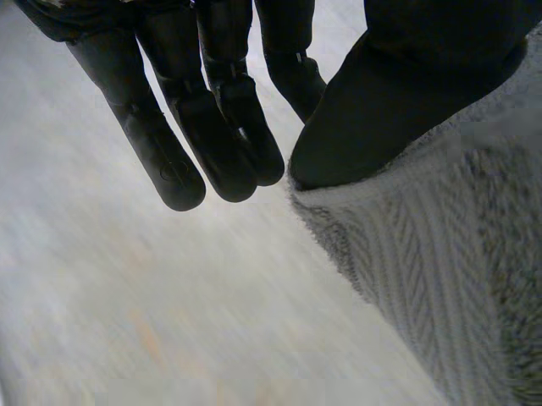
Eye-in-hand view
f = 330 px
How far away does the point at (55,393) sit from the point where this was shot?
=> The point at (55,393) appears at a camera distance of 50.3 centimetres.
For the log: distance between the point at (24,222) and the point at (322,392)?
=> Between the point at (24,222) and the point at (322,392), the distance is 61.9 centimetres.
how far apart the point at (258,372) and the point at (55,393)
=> Taking depth into account, the point at (258,372) and the point at (55,393) are 31.4 centimetres apart.
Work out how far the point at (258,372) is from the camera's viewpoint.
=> The z-distance from the camera to the point at (258,372) is 48.9 centimetres.
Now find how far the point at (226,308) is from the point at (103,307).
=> The actual distance between the point at (103,307) and the point at (226,308) is close to 20.9 centimetres.
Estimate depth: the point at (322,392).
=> The camera is separated from the point at (322,392) by 47.1 centimetres.
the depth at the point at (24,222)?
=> Relative to the camera, the point at (24,222) sits at a depth of 63.6 centimetres.
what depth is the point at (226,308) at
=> The range from the camera to the point at (226,308) is 53.2 centimetres.
